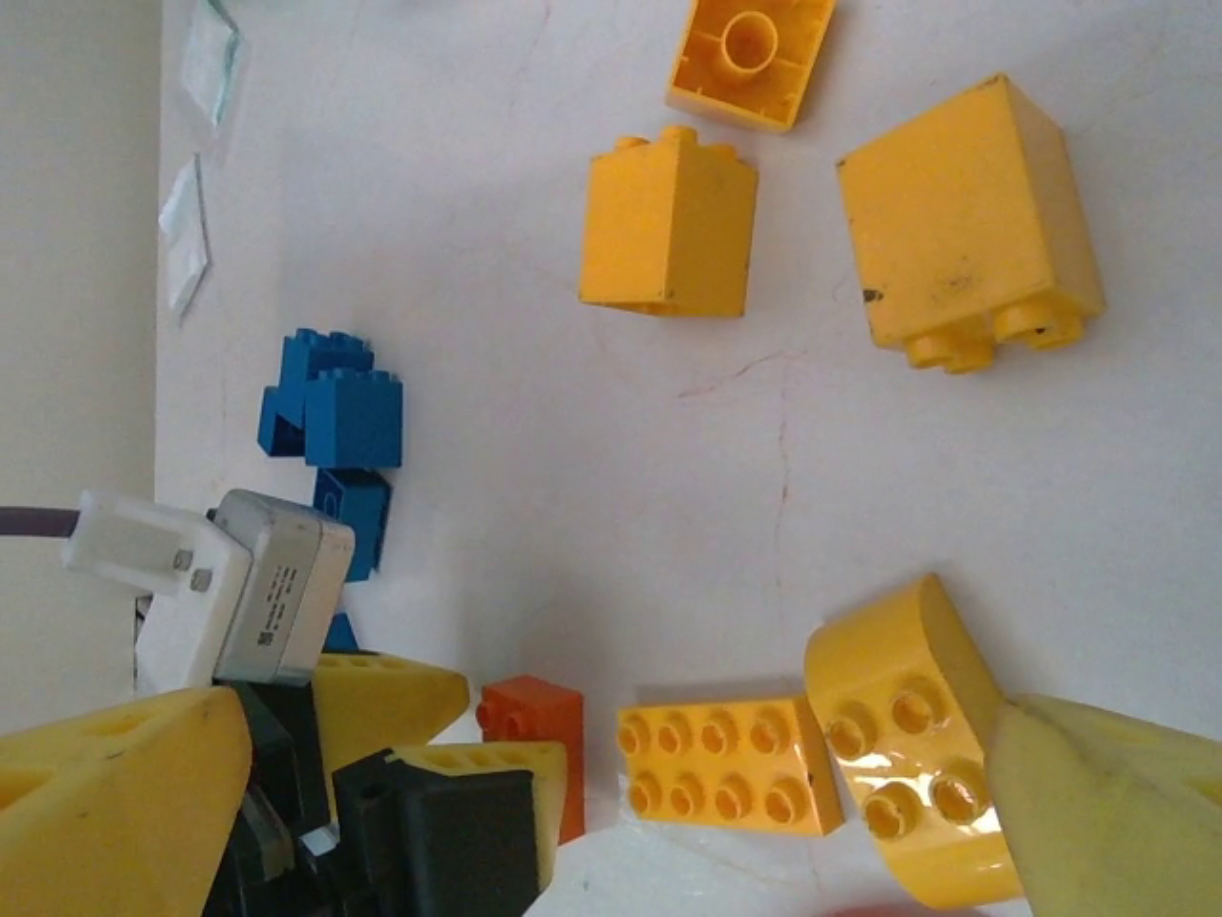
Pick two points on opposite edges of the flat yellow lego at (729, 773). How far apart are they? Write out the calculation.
Physical span: about 3.0 cm
Opposite edges: (725, 702), (733, 827)
Span in the image = sqrt((733 - 725)^2 + (827 - 702)^2) = 125 px
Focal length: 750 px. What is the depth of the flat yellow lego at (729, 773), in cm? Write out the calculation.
Depth = focal length * physical span / span in the image = 750 * 3.0 / 125 = 18.0 cm
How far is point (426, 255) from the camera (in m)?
0.320
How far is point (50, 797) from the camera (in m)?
0.065
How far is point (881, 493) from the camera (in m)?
0.172
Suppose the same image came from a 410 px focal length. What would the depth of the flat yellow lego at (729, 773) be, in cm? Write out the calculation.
Depth = focal length * physical span / span in the image = 410 * 3.0 / 125 = 9.8 cm
